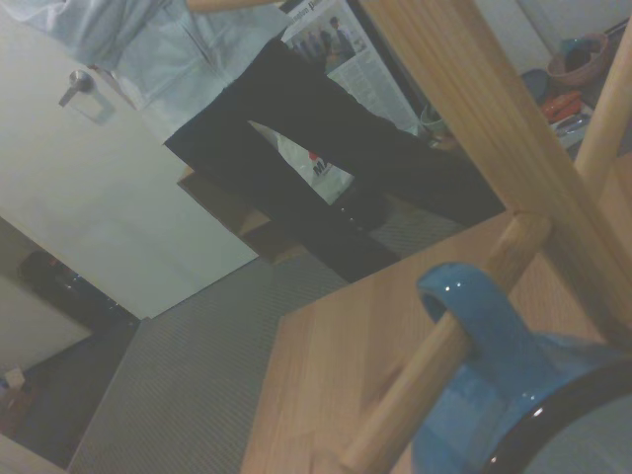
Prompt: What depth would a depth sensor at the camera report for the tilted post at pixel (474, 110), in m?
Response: 0.14 m.

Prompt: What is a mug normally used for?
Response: Holding drinks

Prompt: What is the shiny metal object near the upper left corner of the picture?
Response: A door handle

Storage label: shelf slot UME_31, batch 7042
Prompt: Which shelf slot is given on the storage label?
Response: UME_31

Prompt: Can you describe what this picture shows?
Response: A tilted view of a room shows a blue mug by some wooden bars on a wooden surface, with a person in dark trousers standing near a white door behind.

